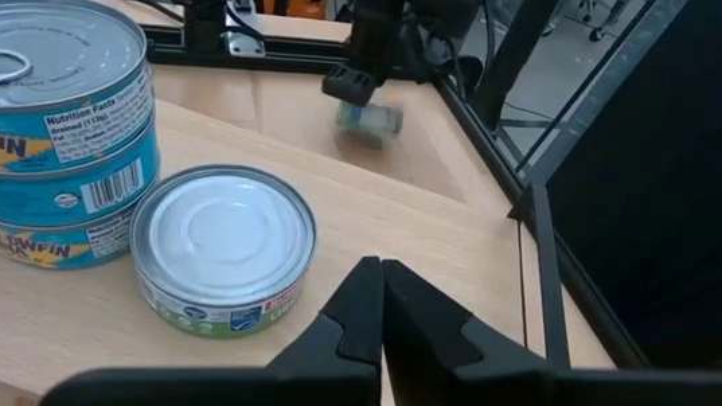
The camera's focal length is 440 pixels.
Operator: In this picture, how far from the camera is the spot at pixel (647, 128), in centimeters? Digits only.
Robot: 123.8
Operator: Tell me the distance from the camera to the spot at pixel (152, 304). [centimeters] Digits only.
Robot: 19.3
Operator: What distance separates the spot at pixel (635, 316) from the camera, in centimeters? Digits only.
Robot: 137.6
